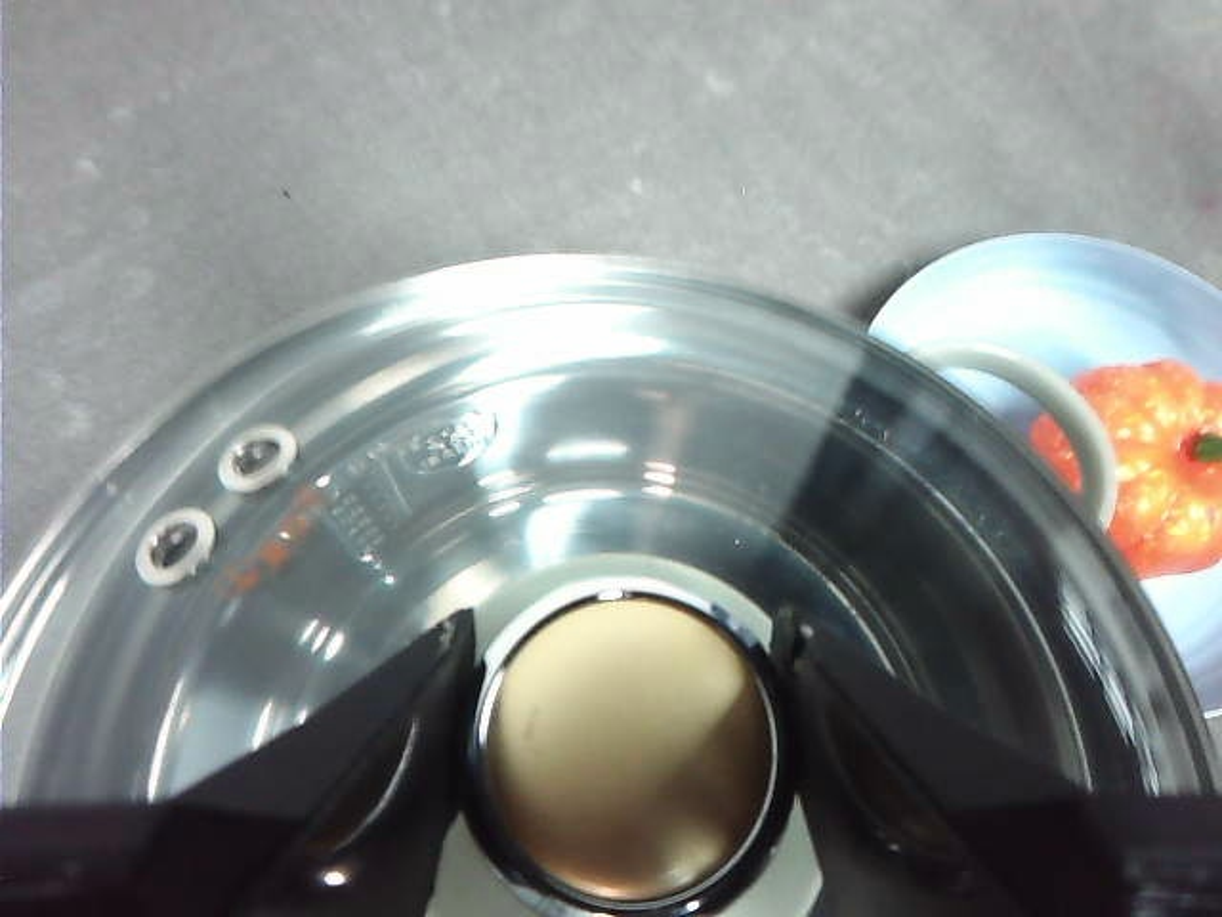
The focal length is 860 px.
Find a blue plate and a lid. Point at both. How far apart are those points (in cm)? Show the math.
Blue plate: pixel (1079, 304), depth ≈ 40.7 cm
Lid: pixel (499, 434), depth ≈ 22.8 cm
Gap across the image ≈ 25.4 cm
Depth gap = 40.7 - 22.8 = 17.9 cm
Distance = √(gap across the image² + depth gap²) = √(25.4² + 17.9²) = 31.1 cm
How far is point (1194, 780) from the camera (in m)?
0.19
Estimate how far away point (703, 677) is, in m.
0.11
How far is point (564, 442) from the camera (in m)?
0.23
